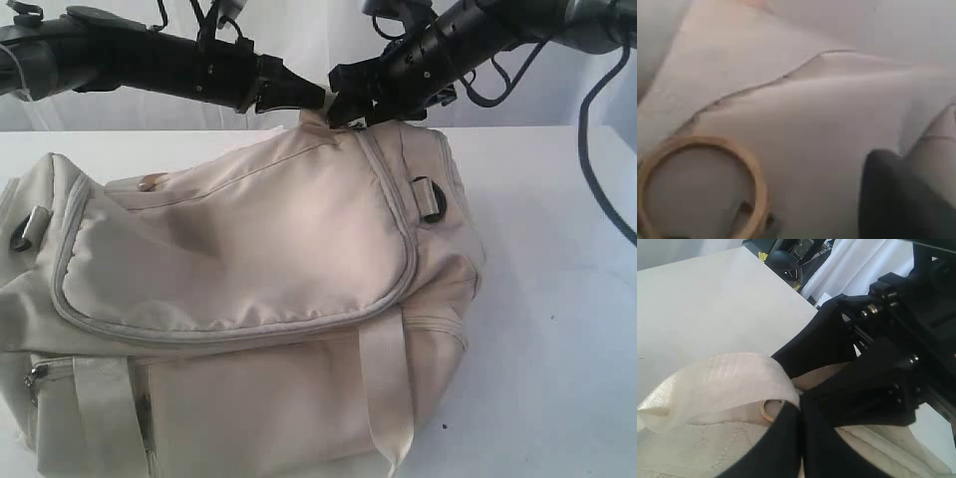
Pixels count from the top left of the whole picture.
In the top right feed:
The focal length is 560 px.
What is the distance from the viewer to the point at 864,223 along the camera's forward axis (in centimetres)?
11.9

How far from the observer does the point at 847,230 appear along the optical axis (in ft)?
0.532

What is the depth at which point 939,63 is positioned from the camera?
282mm

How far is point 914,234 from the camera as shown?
0.093 meters

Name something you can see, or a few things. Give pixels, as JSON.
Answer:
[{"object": "thin brass-coloured ring", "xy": [700, 198]}]
